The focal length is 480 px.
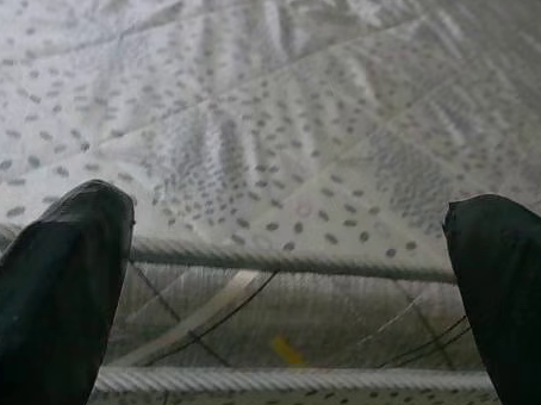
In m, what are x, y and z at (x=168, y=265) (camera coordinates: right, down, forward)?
(-0.050, 0.031, 0.237)

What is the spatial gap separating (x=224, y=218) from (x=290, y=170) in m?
0.067

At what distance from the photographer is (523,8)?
0.825 m

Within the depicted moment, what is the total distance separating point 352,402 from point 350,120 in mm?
203

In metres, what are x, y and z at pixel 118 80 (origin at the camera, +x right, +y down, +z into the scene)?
(-0.105, -0.085, 0.329)

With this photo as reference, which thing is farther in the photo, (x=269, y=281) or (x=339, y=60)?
(x=339, y=60)

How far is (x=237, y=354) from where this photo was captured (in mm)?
260

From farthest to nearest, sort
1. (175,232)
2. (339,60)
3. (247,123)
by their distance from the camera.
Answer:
1. (339,60)
2. (247,123)
3. (175,232)

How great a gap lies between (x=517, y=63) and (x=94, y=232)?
25.71 inches

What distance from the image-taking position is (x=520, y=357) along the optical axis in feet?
0.256

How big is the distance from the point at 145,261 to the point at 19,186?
76 mm

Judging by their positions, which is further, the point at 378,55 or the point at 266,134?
the point at 378,55

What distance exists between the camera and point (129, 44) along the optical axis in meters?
0.368

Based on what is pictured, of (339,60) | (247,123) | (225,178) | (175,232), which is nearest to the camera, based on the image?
(175,232)

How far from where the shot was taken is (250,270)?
25.0 cm

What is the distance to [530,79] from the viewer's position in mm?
579

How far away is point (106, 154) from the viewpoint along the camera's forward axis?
0.898ft

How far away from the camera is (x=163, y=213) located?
0.836 ft

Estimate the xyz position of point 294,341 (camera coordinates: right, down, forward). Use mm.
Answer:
(13, 75, 265)

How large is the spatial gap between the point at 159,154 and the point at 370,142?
16.3cm

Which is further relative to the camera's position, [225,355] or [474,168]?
[474,168]

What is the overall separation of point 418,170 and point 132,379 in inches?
9.42

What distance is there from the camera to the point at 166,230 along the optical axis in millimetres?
248
